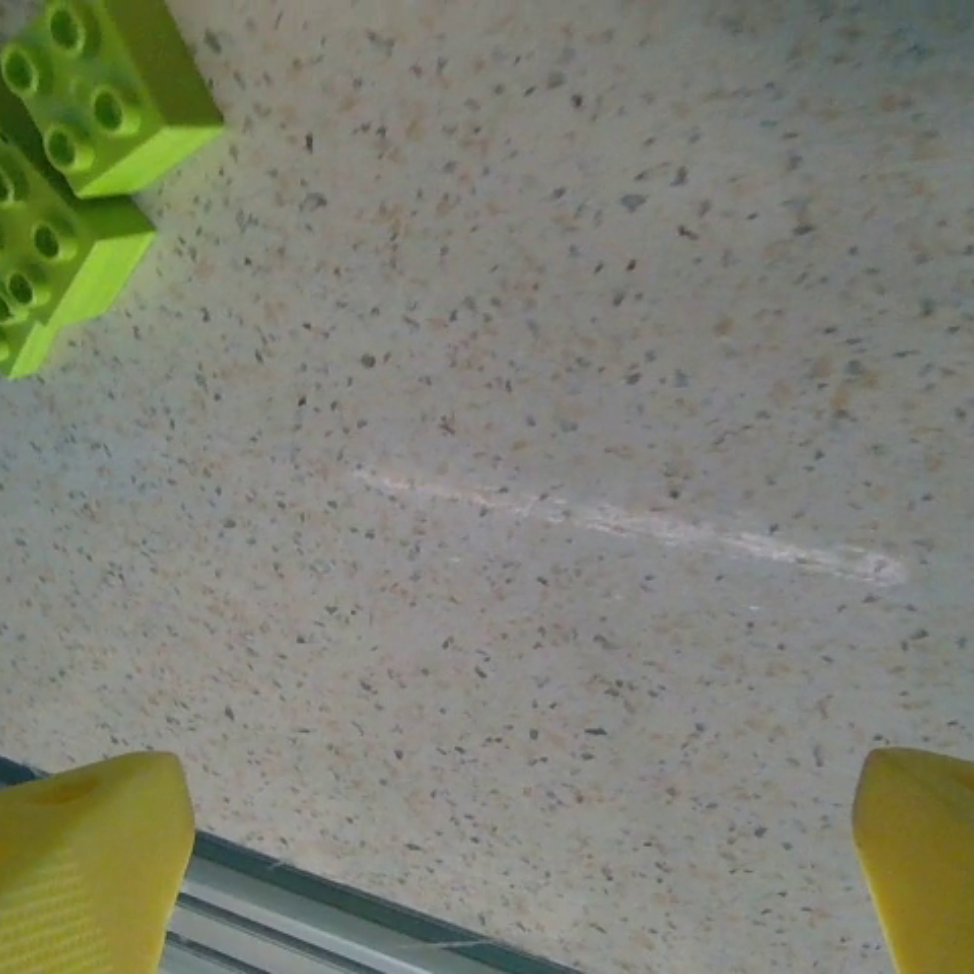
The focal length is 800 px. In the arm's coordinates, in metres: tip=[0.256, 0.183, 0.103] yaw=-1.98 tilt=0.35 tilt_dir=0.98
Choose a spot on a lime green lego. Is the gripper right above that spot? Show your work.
Lime green lego: pixel (110, 86)
Spot straight below the gripper: (663, 495)
Gap right in the picture ≈ -0.109 m
Gap up in the picture ≈ 0.083 m
Picture right, in the arm's axes = (cos(yaw), sin(yaw)) = (cos(-1.98), sin(-1.98)) = (-0.398, -0.917)
Picture up, in the arm's axes = (-sin(yaw), cos(yaw)) = (0.917, -0.398)
Move = gap right × picture right + gap up × picture up = -0.109 × (-0.398, -0.917) + 0.083 × (0.917, -0.398) = (0.119, 0.067) m
New position = tip + move = (0.256, 0.183) + (0.119, 0.067) = (0.375, 0.250) m
Distance to move = √(0.119² + 0.067²) = 0.137 m
Lined up (within 0.02 m)? 0.137 ≥ 0.02, so no
